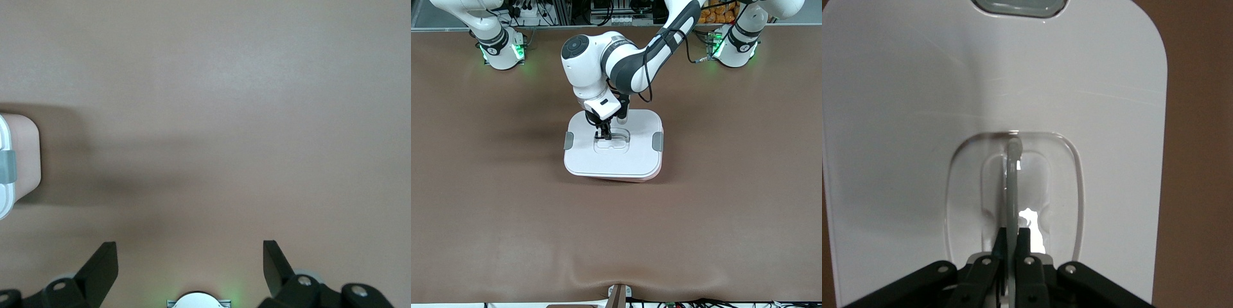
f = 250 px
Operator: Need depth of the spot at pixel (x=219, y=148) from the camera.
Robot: 61.7 centimeters
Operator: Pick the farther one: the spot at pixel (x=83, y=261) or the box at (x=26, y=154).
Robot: The spot at pixel (x=83, y=261)
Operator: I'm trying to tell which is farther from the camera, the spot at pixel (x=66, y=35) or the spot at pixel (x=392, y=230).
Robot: The spot at pixel (x=392, y=230)
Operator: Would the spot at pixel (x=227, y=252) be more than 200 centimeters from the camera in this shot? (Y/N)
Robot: N
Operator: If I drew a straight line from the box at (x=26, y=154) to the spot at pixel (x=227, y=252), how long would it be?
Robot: 54.9 centimeters
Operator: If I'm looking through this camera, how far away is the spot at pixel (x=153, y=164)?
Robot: 62.8 centimeters
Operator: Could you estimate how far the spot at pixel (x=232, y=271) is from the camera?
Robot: 68.7 centimeters
